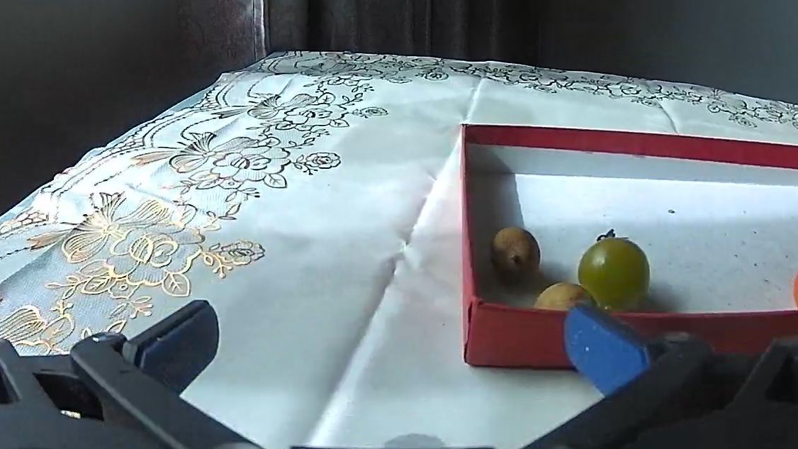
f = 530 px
Which way must the green round fruit at (614, 273) move to be centred horizontally in the photo, right or left?
Answer:
left
Is the width of the small tan fruit at (515, 257) under 1 cm?
Answer:
no
